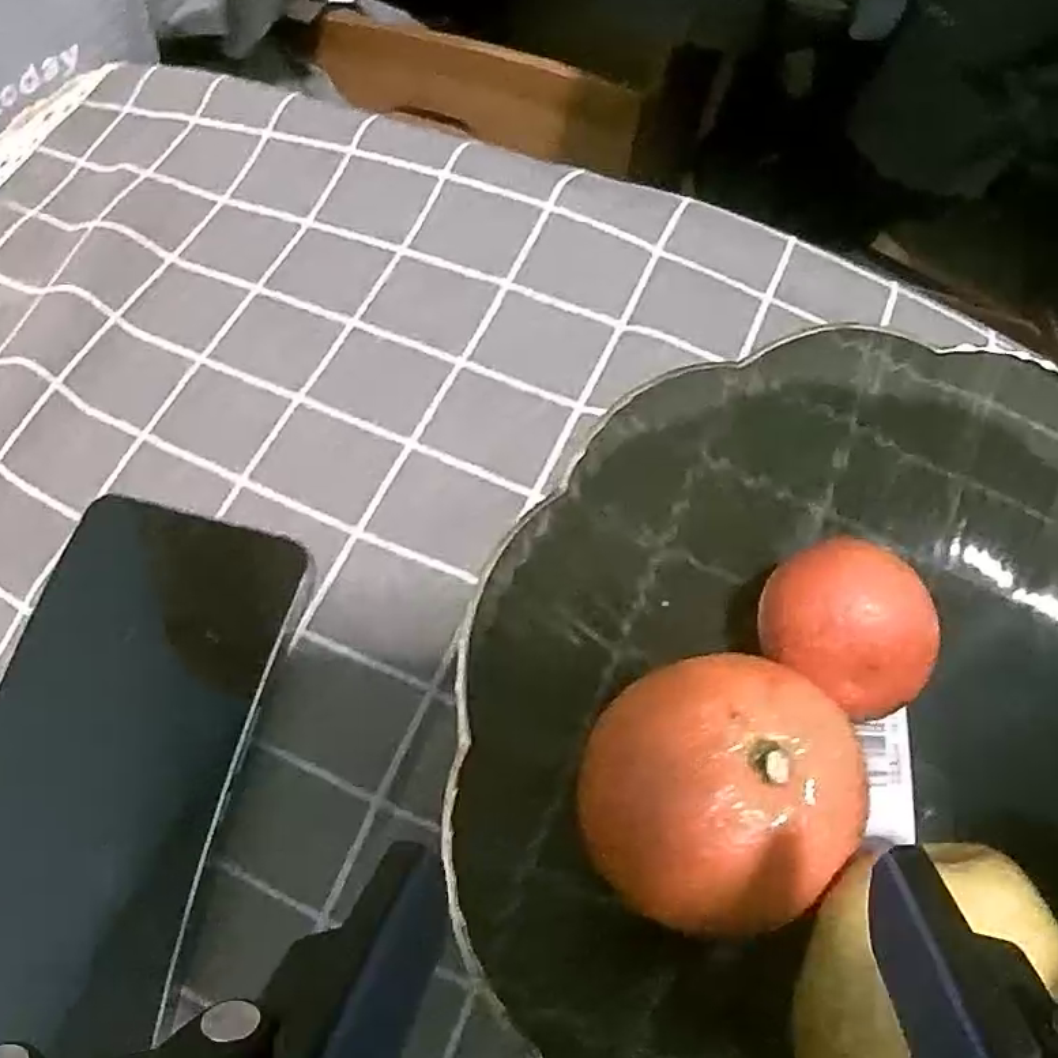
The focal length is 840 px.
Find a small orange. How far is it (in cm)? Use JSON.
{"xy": [843, 609], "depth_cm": 18.8}
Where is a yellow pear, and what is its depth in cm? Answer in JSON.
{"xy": [850, 1051], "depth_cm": 13.4}
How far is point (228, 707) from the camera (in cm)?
18.4
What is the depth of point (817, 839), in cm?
16.0
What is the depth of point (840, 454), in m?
0.248
